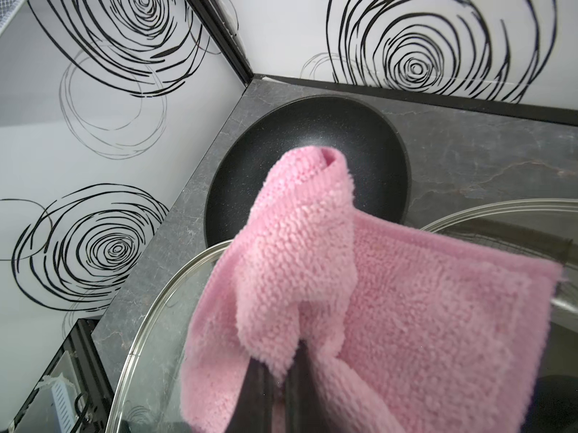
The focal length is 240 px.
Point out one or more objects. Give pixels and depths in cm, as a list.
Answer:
- fuzzy pink square cloth (388, 318): 9.0 cm

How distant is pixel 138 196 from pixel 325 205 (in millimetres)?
639

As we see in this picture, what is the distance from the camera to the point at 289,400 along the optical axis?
63mm

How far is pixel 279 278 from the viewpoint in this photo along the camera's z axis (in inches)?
2.54

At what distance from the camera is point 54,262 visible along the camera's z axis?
498 millimetres

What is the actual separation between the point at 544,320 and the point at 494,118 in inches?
14.74

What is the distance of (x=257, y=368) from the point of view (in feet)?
0.225

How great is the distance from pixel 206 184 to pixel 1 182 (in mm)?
346

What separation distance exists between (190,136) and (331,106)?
40.9 centimetres

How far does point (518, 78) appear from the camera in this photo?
0.342 metres

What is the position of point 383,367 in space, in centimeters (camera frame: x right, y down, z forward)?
(3.2, 4.8, 8.4)

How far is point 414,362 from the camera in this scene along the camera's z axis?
8.2cm

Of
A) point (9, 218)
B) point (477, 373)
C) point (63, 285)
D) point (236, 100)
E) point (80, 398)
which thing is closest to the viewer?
point (477, 373)

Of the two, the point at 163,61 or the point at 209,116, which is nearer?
the point at 163,61

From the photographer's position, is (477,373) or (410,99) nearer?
(477,373)

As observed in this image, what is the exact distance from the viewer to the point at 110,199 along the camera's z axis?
0.536 m

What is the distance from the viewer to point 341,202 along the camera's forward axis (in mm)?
71

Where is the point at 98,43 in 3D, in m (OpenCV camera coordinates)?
(-0.351, -0.298, 0.429)
